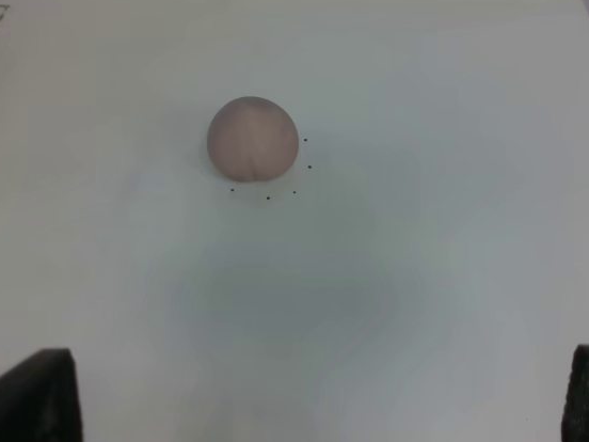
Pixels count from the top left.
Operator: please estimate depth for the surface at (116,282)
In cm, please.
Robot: About 44 centimeters
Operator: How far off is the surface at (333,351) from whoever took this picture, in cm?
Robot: About 40 centimeters
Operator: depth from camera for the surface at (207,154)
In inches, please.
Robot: About 21 inches
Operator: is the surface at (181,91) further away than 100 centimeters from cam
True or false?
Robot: False
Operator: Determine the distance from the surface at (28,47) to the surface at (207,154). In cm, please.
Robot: About 23 centimeters
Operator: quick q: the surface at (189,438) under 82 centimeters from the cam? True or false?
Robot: True
